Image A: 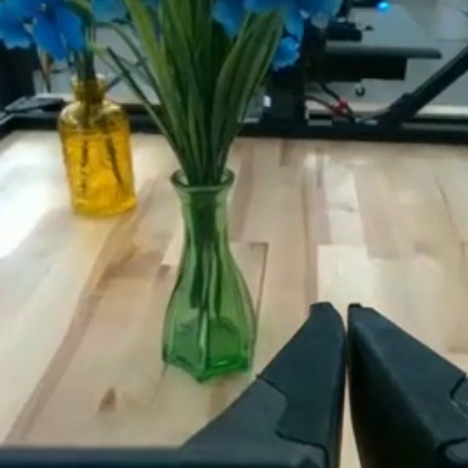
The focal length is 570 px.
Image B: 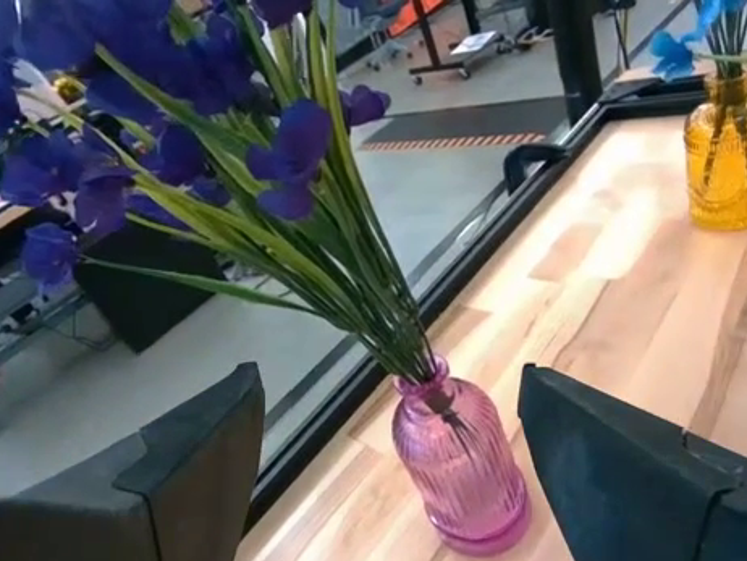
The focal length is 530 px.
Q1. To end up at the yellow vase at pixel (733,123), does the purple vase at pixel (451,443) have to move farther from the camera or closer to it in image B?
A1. farther

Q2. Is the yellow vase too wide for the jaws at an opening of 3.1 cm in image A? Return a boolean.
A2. true

